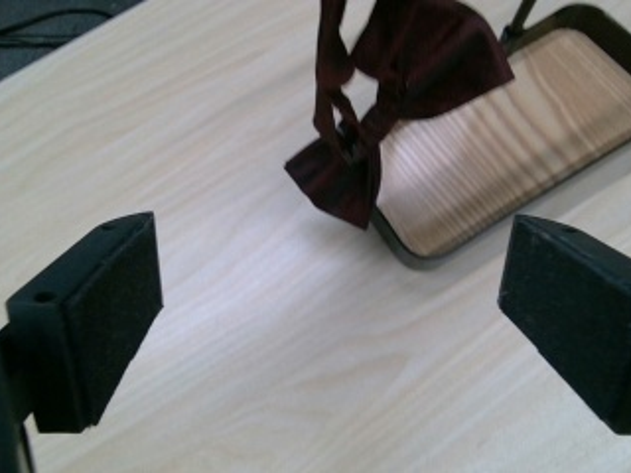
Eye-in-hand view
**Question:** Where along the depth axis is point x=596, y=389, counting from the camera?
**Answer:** Around 7.8 centimeters.

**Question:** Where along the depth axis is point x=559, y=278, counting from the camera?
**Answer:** Around 8.6 centimeters.

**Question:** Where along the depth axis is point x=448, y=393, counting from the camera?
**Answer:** Around 24.5 centimeters.

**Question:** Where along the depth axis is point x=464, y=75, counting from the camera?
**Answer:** Around 16.4 centimeters.

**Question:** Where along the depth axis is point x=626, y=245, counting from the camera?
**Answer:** Around 26.3 centimeters.

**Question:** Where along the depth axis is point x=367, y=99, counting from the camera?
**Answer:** Around 31.5 centimeters.

